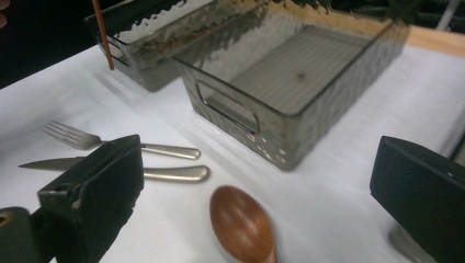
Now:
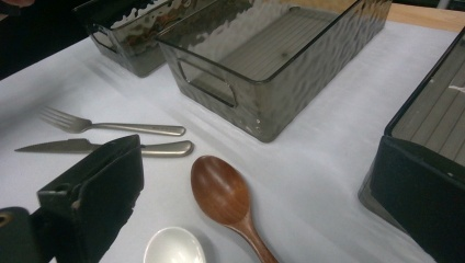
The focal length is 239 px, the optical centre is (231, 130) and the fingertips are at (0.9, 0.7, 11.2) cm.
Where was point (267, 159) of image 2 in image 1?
[288, 190]
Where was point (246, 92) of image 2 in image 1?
[272, 123]
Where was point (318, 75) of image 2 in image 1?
[341, 102]
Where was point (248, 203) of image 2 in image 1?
[272, 240]
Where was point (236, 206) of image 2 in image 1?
[258, 243]
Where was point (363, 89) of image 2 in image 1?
[385, 117]
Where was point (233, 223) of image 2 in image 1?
[255, 261]
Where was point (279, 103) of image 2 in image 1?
[304, 134]
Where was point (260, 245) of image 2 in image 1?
out of view
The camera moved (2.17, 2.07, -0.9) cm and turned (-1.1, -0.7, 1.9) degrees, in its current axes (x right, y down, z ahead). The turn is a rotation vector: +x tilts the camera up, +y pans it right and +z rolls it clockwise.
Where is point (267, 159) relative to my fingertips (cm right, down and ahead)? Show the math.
Same point in image 1: (288, 190)
Lens distortion: small
Without the rotation = (288, 190) rotated by (1.1, 0.7, -1.9) degrees = (293, 183)
Parallax in x = 293 − 267 = 26 px
Pixels from centre = 293 − 231 = 62 px
Depth = (focal length × move right − pixels from centre × move ahead) ÷ parallax = (239 × 2.17 − 62 × (-0.9)) ÷ 26 = (518.63 − (-55.8)) ÷ 26 = 574.43 ÷ 26 = 22.1 cm
Right of the camera = (x − centre x) × depth ÷ focal length = (267 − 231) × 22.1 ÷ 239 = 3.3 cm
Down from the camera = (y − centre y) × depth ÷ focal length = (159 − 130) × 22.1 ÷ 239 = 2.7 cm
Offset = (right, down, depth) − fingertips = (3.3, 2.7, 22.1) − (0.9, 0.7, 11.2) = (2.4, 2.0, 10.9) cm
Between the fingers? no
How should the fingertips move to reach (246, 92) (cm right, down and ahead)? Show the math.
Same point in image 1: (272, 123)
Lens distortion: small
Without the rotation = (272, 123) rotated by (1.1, 0.7, -1.9) degrees = (275, 117)
Parallax in x = 275 − 246 = 29 px
Pixels from centre = 275 − 231 = 44 px
Depth = (focal length × move right − pixels from centre × move ahead) ÷ parallax = (239 × 2.17 − 44 × (-0.9)) ÷ 29 = (518.63 − (-39.6)) ÷ 29 = 558.23 ÷ 29 = 19.2 cm
Right of the camera = (x − centre x) × depth ÷ focal length = (246 − 231) × 19.2 ÷ 239 = 1.2 cm
Down from the camera = (y − centre y) × depth ÷ focal length = (92 − 130) × 19.2 ÷ 239 = -3.1 cm
Offset = (right, down, depth) − fingertips = (1.2, -3.1, 19.2) − (0.9, 0.7, 11.2) = (0.3, -3.8, 8.0) cm
Between the fingers? no
